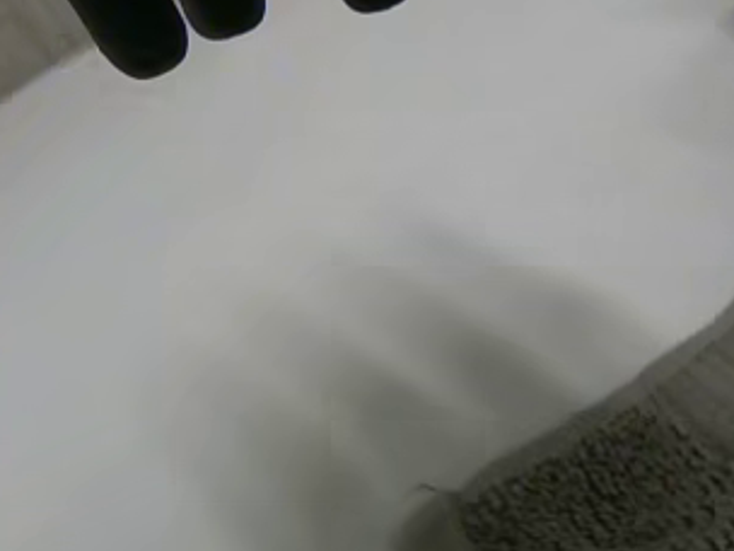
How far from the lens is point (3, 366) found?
415 millimetres

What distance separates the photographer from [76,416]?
1.222ft

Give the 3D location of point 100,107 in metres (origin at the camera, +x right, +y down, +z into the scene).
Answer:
(-0.152, -0.098, 0.566)

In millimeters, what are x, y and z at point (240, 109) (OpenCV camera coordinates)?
(-64, -85, 494)

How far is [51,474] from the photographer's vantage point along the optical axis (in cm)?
35.5

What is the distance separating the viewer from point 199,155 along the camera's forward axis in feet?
1.565

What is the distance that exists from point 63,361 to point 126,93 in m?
0.220

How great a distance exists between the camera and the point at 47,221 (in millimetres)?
492

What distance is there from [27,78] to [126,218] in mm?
229

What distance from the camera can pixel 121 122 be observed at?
0.541m

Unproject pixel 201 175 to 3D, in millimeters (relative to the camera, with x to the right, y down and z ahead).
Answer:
(-77, -48, 462)

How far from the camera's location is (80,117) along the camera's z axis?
568mm

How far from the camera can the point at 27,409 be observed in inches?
15.26

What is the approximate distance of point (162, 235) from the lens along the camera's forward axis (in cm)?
43.7
